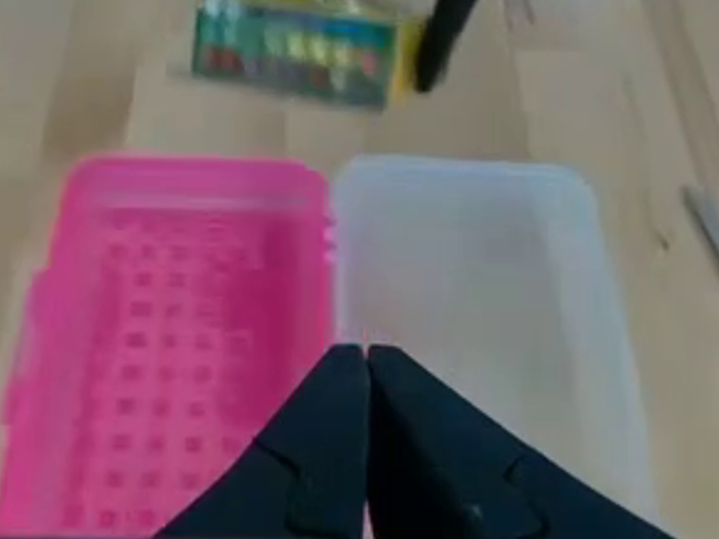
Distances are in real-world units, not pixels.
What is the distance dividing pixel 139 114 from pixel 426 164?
17.4cm

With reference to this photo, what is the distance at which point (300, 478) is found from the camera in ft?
0.222

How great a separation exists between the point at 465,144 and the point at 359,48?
22.1 cm

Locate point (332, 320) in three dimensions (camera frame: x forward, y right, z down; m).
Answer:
(0.383, -0.014, 0.024)

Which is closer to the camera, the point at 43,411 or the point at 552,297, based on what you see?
the point at 43,411

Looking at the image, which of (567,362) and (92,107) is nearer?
(567,362)

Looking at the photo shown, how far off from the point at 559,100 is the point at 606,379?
182 mm

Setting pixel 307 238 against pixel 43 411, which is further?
pixel 307 238

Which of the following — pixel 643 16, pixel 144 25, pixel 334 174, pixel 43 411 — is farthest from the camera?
pixel 643 16

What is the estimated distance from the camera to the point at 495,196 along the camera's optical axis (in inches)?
17.41

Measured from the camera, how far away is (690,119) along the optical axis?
49.9 cm

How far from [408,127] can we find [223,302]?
0.521 feet

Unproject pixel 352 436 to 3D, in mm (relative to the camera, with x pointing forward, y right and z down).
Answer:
(77, -1, 16)

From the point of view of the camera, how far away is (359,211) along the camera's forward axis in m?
0.416

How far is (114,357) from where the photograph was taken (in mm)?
374

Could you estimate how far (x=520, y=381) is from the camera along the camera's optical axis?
0.400 meters

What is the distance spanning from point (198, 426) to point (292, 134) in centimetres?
18.4

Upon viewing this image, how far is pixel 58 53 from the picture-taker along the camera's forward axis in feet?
1.583

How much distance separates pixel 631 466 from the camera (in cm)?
38.5

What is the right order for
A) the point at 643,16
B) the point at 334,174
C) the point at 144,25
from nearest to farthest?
the point at 334,174, the point at 144,25, the point at 643,16

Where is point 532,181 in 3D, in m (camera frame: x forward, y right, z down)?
(0.450, 0.094, -0.049)

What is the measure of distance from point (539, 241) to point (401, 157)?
89mm

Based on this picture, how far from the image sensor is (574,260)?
0.439 m
